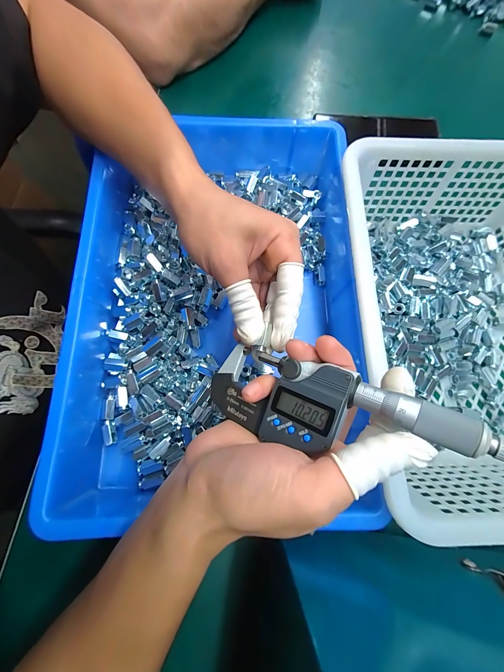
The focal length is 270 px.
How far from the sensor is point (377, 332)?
19.5cm

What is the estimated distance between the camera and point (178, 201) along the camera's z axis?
0.18 meters

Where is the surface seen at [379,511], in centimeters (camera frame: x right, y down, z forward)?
(8.8, 12.1, 18.4)

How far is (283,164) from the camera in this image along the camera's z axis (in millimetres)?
318

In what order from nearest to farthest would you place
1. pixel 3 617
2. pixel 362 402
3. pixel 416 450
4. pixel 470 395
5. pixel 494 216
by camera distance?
pixel 416 450
pixel 362 402
pixel 3 617
pixel 470 395
pixel 494 216

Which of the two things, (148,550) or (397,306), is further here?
(397,306)

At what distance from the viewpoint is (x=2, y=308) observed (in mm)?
259

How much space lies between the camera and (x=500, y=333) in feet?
0.93

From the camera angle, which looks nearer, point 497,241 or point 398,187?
point 398,187

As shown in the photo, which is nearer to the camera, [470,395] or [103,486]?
[103,486]

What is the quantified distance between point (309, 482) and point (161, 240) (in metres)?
0.26

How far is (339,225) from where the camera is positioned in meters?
0.29

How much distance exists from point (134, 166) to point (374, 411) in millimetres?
246

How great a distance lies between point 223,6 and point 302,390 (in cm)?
48.5

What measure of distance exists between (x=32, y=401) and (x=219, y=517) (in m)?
0.27

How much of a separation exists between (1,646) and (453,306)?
469mm

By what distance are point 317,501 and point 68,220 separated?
56.1 centimetres

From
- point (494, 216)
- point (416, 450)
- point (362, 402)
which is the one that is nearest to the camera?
point (416, 450)

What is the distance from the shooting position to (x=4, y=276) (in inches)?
9.93

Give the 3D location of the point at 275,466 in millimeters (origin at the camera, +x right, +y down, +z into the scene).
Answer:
(11, 57, 118)

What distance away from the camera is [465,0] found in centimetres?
42.3

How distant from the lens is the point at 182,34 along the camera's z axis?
12.72 inches

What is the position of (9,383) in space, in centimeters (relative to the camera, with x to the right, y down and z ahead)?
(-23.9, 4.7, 26.3)
